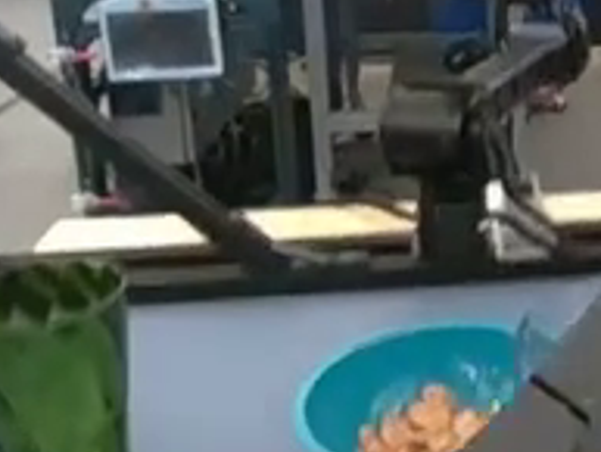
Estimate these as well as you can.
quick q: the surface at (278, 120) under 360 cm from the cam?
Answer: yep
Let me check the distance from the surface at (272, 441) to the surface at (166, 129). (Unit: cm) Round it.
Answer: approximately 229 cm
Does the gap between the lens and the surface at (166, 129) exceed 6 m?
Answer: nope
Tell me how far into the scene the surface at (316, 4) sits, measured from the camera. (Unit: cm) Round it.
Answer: approximately 273 cm
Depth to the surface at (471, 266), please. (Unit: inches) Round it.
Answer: approximately 30 in
